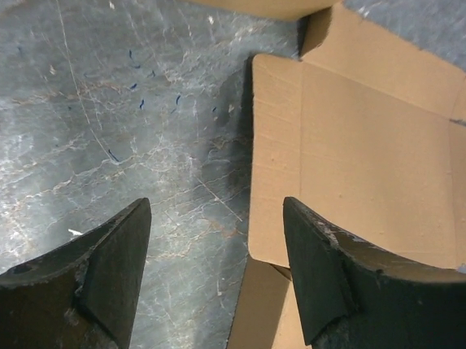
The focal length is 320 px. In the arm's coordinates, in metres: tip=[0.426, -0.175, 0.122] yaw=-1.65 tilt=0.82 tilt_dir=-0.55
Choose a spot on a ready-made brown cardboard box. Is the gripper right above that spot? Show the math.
Ready-made brown cardboard box: pixel (363, 122)
Where the gripper would land: (152, 166)
Gap right in the image ≈ 0.211 m
Gap up in the image ≈ 0.029 m
Image right, in the arm's axes = (cos(yaw), sin(yaw)) = (cos(-1.65), sin(-1.65)) = (-0.079, -0.997)
Image up, in the arm's axes = (-sin(yaw), cos(yaw)) = (0.997, -0.079)
Move = gap right × image right + gap up × image up = 0.211 × (-0.079, -0.997) + 0.029 × (0.997, -0.079) = (0.012, -0.213) m
Target = tip + move = (0.426, -0.175) + (0.012, -0.213) = (0.438, -0.388) m
Length of the move = √(0.012² + (-0.213)²) = 0.213 m
Lined up (within 0.02 m)? 0.213 ≥ 0.02, so no
